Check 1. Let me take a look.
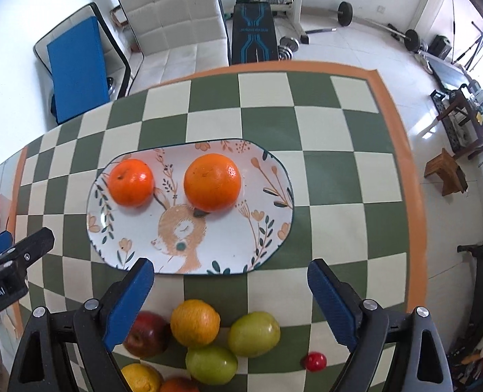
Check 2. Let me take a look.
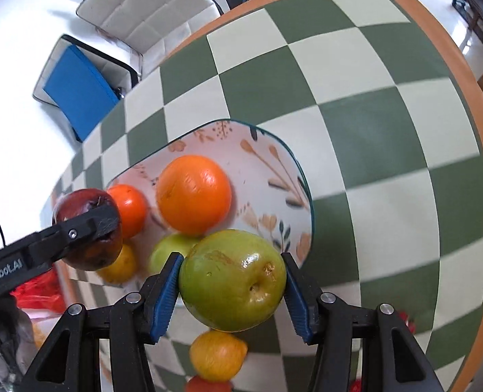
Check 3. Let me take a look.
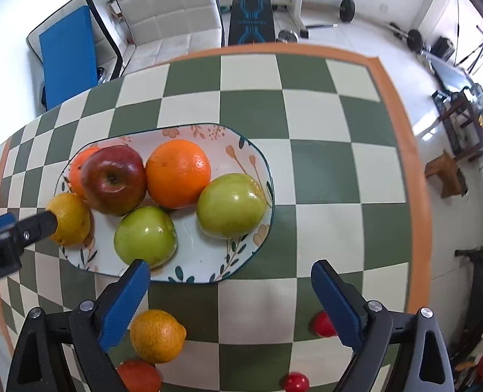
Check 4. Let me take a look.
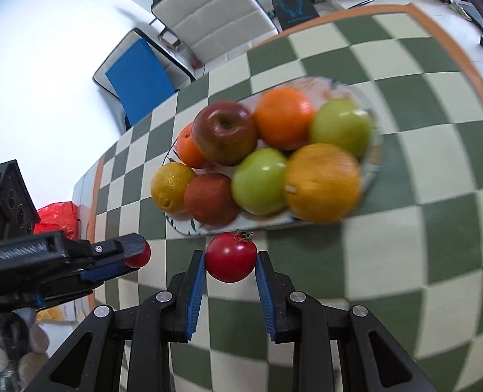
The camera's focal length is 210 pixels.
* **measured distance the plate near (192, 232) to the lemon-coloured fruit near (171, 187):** 5.6 centimeters
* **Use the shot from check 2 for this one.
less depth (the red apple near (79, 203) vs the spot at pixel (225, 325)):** the spot at pixel (225, 325)
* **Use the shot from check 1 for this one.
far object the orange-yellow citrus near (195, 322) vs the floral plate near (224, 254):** the floral plate
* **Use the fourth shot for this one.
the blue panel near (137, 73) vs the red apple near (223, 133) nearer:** the red apple
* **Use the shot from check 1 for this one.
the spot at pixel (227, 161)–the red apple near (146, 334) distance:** 21.4 centimeters
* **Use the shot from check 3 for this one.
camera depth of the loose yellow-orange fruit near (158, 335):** 14.2 centimeters
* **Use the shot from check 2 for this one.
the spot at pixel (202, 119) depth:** 20.3 centimeters
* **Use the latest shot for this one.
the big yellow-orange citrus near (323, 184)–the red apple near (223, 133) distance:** 9.3 centimeters
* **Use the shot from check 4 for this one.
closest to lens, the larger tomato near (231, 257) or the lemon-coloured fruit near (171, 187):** the larger tomato
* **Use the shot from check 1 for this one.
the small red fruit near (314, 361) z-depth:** 18.6 centimeters
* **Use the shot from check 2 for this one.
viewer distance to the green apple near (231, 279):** 7.7 centimeters
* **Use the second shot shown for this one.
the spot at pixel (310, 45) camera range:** 15.4 centimeters
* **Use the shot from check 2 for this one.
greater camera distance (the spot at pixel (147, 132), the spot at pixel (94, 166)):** the spot at pixel (94, 166)
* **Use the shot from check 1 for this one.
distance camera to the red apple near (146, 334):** 17.9 centimeters
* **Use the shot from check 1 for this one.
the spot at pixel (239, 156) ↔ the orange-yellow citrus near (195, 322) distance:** 19.4 centimeters
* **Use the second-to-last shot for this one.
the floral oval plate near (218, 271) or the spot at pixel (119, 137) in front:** the floral oval plate near (218, 271)
